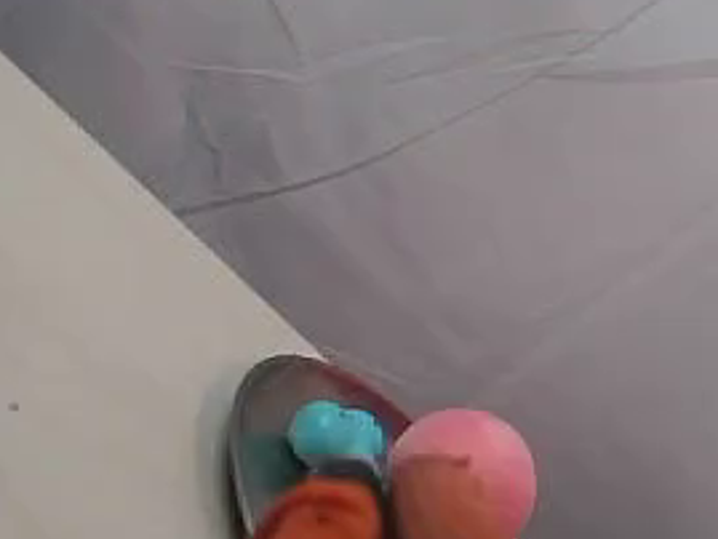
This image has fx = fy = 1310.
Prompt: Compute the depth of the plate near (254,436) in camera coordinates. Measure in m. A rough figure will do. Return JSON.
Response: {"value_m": 0.62}

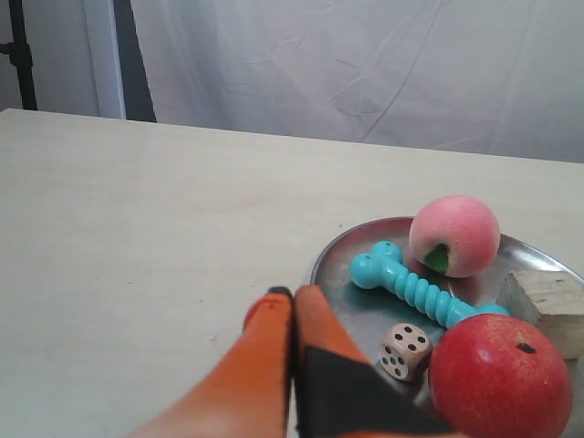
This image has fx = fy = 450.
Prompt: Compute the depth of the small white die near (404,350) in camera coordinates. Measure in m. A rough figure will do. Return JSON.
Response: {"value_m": 0.31}

